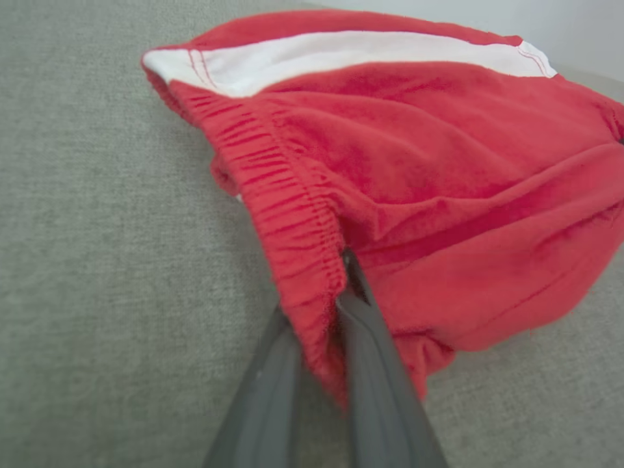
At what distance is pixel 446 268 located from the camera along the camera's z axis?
0.339 ft

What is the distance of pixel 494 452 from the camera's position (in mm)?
91

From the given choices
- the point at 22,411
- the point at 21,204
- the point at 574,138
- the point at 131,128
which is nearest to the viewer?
the point at 22,411

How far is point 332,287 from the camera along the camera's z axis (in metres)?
0.078

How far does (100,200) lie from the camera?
9.5cm

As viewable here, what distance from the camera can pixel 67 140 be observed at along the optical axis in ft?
0.336

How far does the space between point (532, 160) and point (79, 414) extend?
189 mm

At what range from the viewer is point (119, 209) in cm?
9.5

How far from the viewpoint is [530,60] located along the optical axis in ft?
0.738

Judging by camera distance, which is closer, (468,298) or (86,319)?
(86,319)

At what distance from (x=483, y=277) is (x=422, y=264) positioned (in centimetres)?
2.4

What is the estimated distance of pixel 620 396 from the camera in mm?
111

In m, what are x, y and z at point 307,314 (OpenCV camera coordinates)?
(-0.001, 0.018, 0.073)

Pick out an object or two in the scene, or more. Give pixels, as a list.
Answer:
- garment (426, 195)

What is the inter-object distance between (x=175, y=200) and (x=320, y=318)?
0.060 meters

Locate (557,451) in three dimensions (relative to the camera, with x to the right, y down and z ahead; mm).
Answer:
(77, 68, 96)

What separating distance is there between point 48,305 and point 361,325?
3.02 inches

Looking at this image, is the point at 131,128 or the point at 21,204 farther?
the point at 131,128
